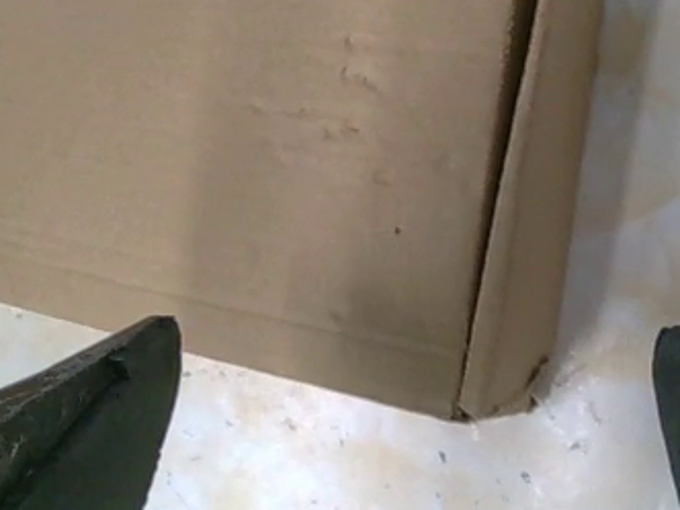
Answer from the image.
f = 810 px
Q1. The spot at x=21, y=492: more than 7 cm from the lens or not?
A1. Yep

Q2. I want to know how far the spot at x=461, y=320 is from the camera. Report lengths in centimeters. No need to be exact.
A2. Approximately 16 cm

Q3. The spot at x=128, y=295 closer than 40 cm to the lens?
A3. Yep

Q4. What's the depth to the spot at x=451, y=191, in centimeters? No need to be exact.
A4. Approximately 16 cm

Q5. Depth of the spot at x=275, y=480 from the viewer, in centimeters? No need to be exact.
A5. Approximately 26 cm

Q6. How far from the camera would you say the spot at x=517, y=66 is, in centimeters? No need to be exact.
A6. Approximately 15 cm

